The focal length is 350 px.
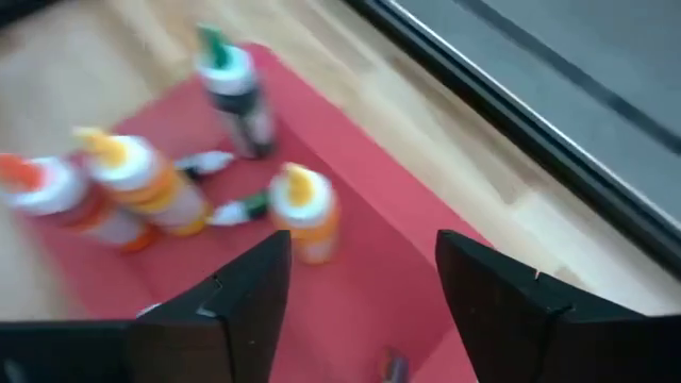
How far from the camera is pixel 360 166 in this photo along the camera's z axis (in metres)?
0.283

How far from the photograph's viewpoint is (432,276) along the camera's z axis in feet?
0.820

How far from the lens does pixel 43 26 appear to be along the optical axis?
0.345m

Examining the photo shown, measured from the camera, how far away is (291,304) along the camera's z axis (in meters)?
0.242

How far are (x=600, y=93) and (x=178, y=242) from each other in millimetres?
380

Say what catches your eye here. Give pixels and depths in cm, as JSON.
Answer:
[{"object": "tray", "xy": [362, 250], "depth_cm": 25.7}]

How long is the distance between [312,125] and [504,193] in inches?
6.60

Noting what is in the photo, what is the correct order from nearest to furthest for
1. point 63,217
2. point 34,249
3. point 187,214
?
point 63,217 → point 187,214 → point 34,249

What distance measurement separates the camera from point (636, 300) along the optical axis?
24.4 cm

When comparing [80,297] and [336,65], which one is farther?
[336,65]

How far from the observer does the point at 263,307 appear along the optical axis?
0.077 metres

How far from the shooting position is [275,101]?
309mm

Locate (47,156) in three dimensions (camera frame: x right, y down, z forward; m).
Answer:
(-0.244, -0.028, 0.287)

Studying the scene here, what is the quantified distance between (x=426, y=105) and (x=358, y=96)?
61mm

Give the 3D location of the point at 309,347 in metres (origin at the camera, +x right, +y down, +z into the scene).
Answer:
(-0.020, 0.105, 0.232)

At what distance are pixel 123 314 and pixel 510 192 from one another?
30.1cm

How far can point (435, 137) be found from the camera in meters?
0.296
